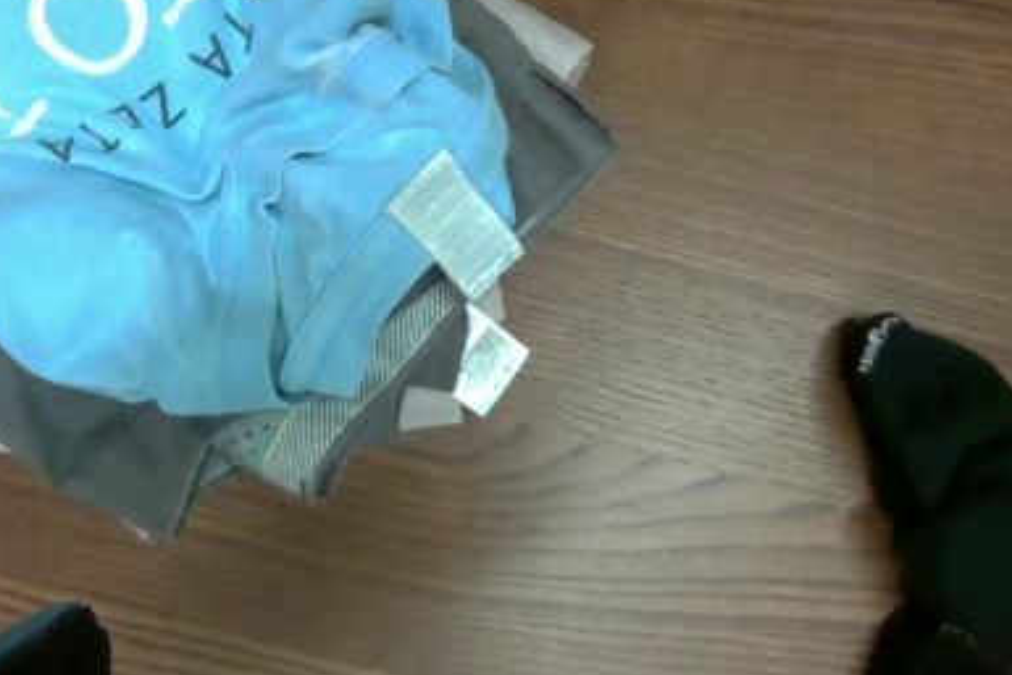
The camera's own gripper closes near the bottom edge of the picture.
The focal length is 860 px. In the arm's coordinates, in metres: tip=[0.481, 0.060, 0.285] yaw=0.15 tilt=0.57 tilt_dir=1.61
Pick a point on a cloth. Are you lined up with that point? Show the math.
Cloth: at (161, 242)
Going straight down, the gripper lands at: (465, 495)
Gap right in the image ≈ -0.103 m
Gap up in the image ≈ 0.087 m
Image right, in the arm's axes = (cos(yaw), sin(yaw)) = (cos(0.15), sin(0.15)) = (0.989, 0.149)
Image up, in the arm's axes = (-sin(yaw), cos(yaw)) = (-0.149, 0.989)
Move = gap right × image right + gap up × image up = -0.103 × (0.989, 0.149) + 0.087 × (-0.149, 0.989) = (-0.115, 0.071) m
Goal = tip + move = (0.481, 0.060) + (-0.115, 0.071) = (0.366, 0.131) m
Distance to move = √((-0.115)² + 0.071²) = 0.135 m
Lined up (within 0.02 m)? 0.135 ≥ 0.02, so no
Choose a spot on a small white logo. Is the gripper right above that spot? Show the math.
Small white logo: at (879, 332)
Going straight down, the gripper lands at: (465, 495)
Gap right in the image ≈ 0.175 m
Gap up in the image ≈ 0.073 m
Image right, in the arm's axes = (cos(yaw), sin(yaw)) = (cos(0.15), sin(0.15)) = (0.989, 0.149)
Image up, in the arm's axes = (-sin(yaw), cos(yaw)) = (-0.149, 0.989)
Move = gap right × image right + gap up × image up = 0.175 × (0.989, 0.149) + 0.073 × (-0.149, 0.989) = (0.162, 0.098) m
Goal = tip + move = (0.481, 0.060) + (0.162, 0.098) = (0.643, 0.158) m
Distance to move = √(0.162² + 0.098²) = 0.189 m
Lined up (within 0.02 m)? 0.189 ≥ 0.02, so no
